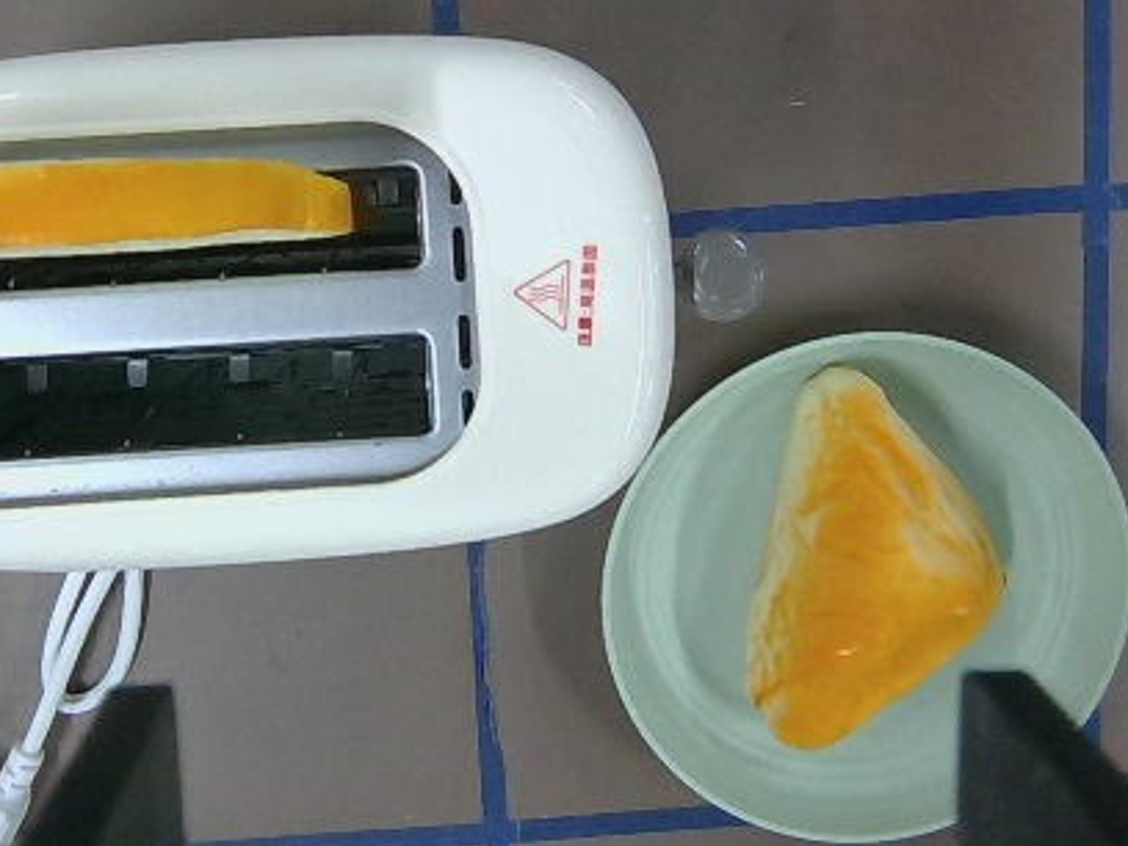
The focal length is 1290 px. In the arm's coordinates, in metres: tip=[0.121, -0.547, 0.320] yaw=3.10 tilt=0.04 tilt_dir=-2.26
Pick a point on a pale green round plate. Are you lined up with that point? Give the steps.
Pale green round plate: pixel (689, 532)
Where the gripper would land: (500, 424)
Gap right in the image ≈ 0.078 m
Gap up in the image ≈ -0.081 m
Image right, in the arm's axes = (cos(yaw), sin(yaw)) = (cos(3.10), sin(3.10)) = (-0.999, 0.042)
Image up, in the arm's axes = (-sin(yaw), cos(yaw)) = (-0.042, -0.999)
Move = gap right × image right + gap up × image up = 0.078 × (-0.999, 0.042) + (-0.081) × (-0.042, -0.999) = (-0.075, 0.084) m
Target = tip + move = (0.121, -0.547) + (-0.075, 0.084) = (0.046, -0.463) m
Length of the move = √((-0.075)² + 0.084²) = 0.113 m
Lined up (within 0.02 m)? 0.113 ≥ 0.02, so no
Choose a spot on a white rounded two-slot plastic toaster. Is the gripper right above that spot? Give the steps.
White rounded two-slot plastic toaster: pixel (438, 377)
Where the gripper would land: (500, 424)
Gap right in the image ≈ -0.014 m
Gap up in the image ≈ 0.011 m
Image right, in the arm's axes = (cos(yaw), sin(yaw)) = (cos(3.10), sin(3.10)) = (-0.999, 0.042)
Image up, in the arm's axes = (-sin(yaw), cos(yaw)) = (-0.042, -0.999)
Move = gap right × image right + gap up × image up = -0.014 × (-0.999, 0.042) + 0.011 × (-0.042, -0.999) = (0.014, -0.012) m
Target = tip + move = (0.121, -0.547) + (0.014, -0.012) = (0.135, -0.559) m
Length of the move = √(0.014² + (-0.012)²) = 0.018 m
Lined up (within 0.02 m)? 0.018 < 0.02, so yes
